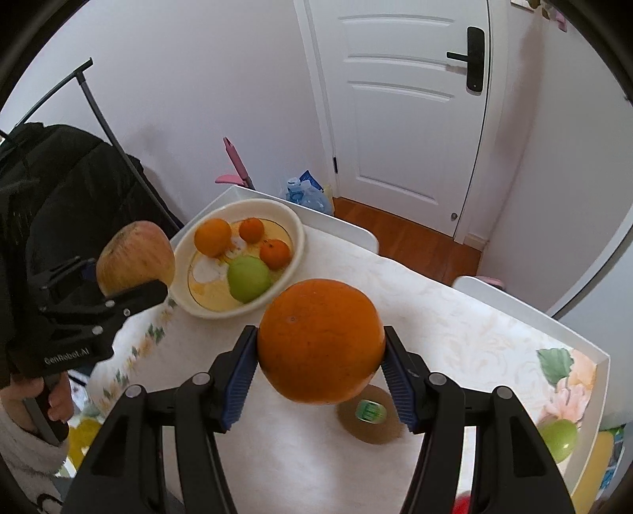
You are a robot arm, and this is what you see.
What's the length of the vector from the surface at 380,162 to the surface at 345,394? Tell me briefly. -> Straight line: 124 cm.
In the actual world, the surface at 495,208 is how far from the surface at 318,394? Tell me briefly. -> About 120 cm, straight-line.
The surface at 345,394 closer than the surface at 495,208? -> yes
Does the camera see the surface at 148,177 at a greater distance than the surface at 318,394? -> yes
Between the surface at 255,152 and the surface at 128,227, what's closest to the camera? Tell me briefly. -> Looks like the surface at 128,227.
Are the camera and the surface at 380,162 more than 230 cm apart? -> no
